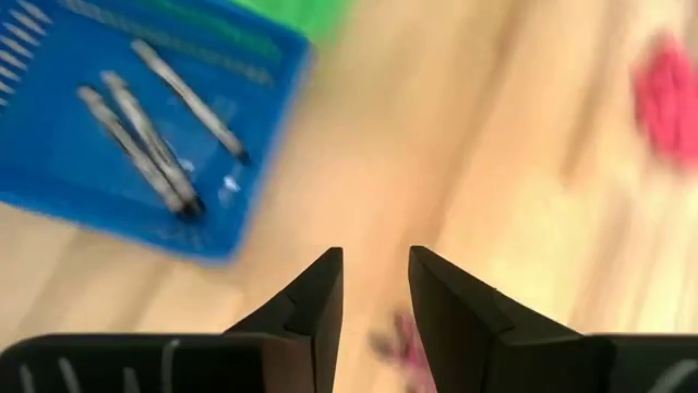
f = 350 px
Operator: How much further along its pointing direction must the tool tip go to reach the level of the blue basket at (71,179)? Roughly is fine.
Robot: 8 cm
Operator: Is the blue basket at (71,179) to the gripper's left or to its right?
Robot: left
